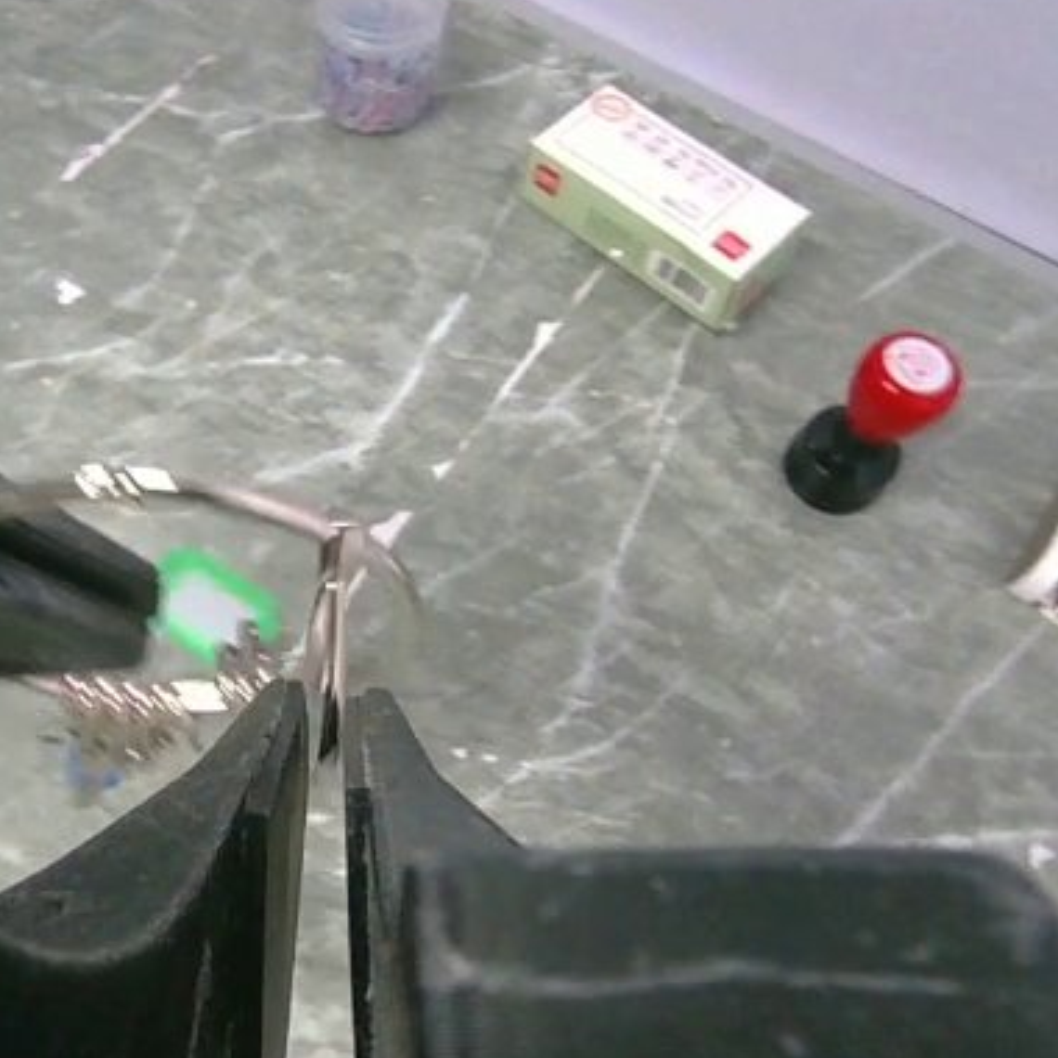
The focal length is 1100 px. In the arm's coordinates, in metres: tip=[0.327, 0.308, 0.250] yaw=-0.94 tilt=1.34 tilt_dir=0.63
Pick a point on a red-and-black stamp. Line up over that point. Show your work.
Red-and-black stamp: at (878, 410)
Going straight down, the gripper lands at: (345, 944)
Error right in the image ≈ 0.189 m
Error up in the image ≈ 0.175 m
Image right, in the arm's axes = (cos(yaw), sin(yaw)) = (cos(-0.94), sin(-0.94)) = (0.590, -0.808)
Image up, in the arm's axes = (-sin(yaw), cos(yaw)) = (0.808, 0.590)
Move = error right × image right + error up × image up = 0.189 × (0.590, -0.808) + 0.175 × (0.808, 0.590) = (0.253, -0.049) m
New position = tip + move = (0.327, 0.308) + (0.253, -0.049) = (0.580, 0.259) m
Distance to move = √(0.253² + (-0.049)²) = 0.258 m
Lined up before moving (within 0.02 m)? 0.258 ≥ 0.02, so no
